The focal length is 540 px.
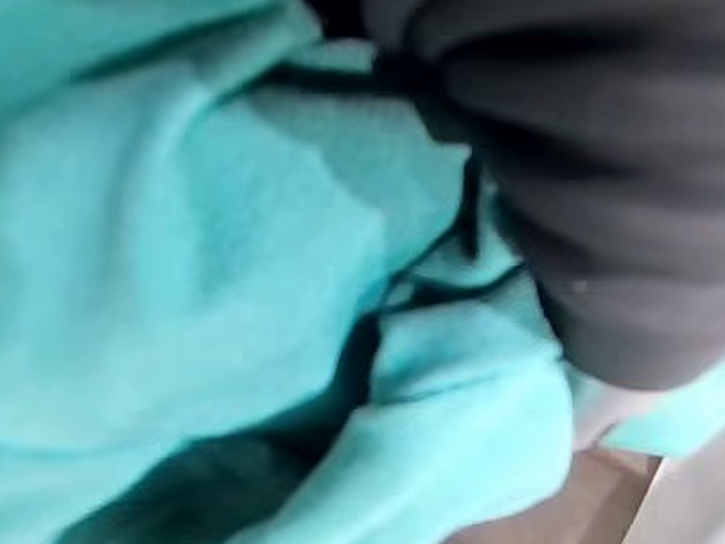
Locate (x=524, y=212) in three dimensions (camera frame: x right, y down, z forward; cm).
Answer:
(2.4, -0.8, 7.9)

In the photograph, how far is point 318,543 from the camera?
82mm

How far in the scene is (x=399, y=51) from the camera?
8.0 centimetres

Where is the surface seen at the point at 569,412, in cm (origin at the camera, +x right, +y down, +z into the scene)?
(3.8, 2.6, 9.7)

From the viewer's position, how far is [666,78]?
7.0cm

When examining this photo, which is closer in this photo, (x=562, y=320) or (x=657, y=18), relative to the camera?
(x=657, y=18)

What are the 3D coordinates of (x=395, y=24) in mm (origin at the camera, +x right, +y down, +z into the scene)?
(4, -32, 73)

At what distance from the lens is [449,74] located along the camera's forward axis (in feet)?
0.247

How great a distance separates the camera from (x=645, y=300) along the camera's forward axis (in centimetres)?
8.0

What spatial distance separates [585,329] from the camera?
0.087m

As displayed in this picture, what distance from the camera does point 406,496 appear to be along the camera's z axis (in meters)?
0.085

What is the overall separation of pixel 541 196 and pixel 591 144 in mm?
12

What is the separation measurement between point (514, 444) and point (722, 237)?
0.046m

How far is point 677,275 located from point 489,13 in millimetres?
48

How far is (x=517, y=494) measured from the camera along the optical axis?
98mm

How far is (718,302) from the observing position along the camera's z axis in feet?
0.258

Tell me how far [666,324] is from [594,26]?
4.5 cm

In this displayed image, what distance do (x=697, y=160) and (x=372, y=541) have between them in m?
0.079
